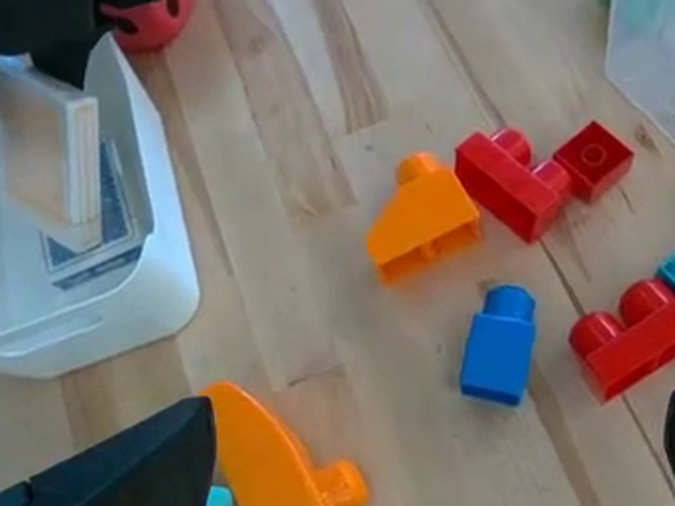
Question: When the curved orange block @ x=296, y=499 and the red stud block @ x=628, y=351 are slid together sideways, which edge of the curved orange block @ x=296, y=499 makes contact, left or right?
Answer: Right

Question: Would it be wrong to deny that the curved orange block @ x=296, y=499 is to the left of the red stud block @ x=628, y=351, from the camera's perspective?
Answer: Yes

